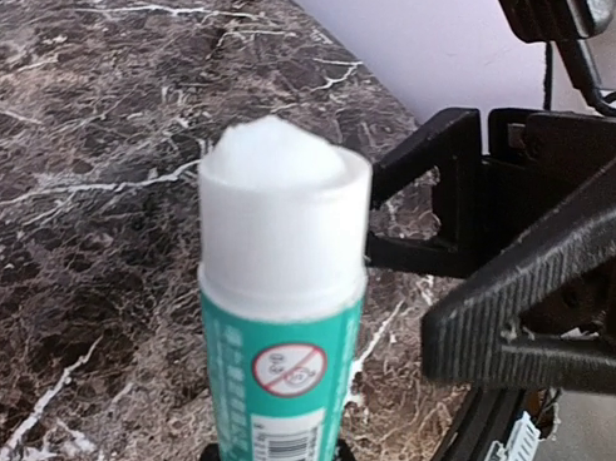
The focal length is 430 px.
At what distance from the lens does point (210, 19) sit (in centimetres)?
50.6

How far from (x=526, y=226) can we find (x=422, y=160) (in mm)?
46

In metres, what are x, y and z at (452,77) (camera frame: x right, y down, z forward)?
(0.244, -0.253, 0.662)

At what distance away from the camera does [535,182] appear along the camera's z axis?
13.6 cm

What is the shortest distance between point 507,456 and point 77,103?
534 mm

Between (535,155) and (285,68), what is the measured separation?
44.5 cm

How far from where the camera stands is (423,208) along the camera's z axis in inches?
20.24

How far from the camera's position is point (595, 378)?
81 mm

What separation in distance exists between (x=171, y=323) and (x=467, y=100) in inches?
23.43

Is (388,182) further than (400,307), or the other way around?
(400,307)

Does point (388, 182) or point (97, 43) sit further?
point (97, 43)

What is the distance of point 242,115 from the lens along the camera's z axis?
43.0 centimetres

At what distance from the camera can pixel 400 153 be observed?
0.14 meters

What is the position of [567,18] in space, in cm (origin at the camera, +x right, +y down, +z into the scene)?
(7.6, -6.0, 9.9)

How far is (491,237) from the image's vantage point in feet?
0.52

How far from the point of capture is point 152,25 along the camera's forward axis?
43.8cm

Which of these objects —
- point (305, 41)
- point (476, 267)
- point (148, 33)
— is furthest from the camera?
point (305, 41)

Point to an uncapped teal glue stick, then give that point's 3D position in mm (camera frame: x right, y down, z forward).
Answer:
(284, 307), at (-3, 9, 50)
